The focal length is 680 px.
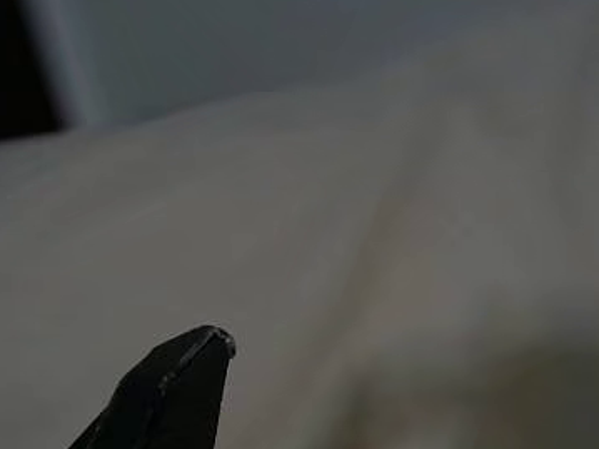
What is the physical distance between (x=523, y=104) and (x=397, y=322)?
11.5cm

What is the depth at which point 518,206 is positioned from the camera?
252 mm

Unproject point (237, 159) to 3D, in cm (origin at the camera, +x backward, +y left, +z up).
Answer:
(-27.5, 2.3, 2.5)

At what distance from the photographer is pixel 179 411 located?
8.8cm

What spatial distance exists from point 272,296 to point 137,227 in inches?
2.41

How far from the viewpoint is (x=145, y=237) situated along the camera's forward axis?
25.6cm

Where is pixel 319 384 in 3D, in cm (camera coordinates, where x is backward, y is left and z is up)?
(-21.3, -0.6, -5.1)

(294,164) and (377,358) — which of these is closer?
(377,358)

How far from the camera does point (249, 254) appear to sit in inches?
9.63

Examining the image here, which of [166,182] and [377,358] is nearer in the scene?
[377,358]

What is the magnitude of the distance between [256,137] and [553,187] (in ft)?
0.392

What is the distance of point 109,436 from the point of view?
0.078 metres

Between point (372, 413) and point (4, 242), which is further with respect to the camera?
point (4, 242)

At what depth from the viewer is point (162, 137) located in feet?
0.928

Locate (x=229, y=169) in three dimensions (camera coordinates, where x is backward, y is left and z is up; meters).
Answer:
(-0.272, 0.026, 0.021)

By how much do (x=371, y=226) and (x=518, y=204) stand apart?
0.188 ft

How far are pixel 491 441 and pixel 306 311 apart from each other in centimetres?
7.5

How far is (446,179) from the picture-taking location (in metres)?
0.261

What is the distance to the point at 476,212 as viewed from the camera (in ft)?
0.827

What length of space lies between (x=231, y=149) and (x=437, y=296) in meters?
0.103

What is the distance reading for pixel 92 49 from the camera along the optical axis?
1.144ft
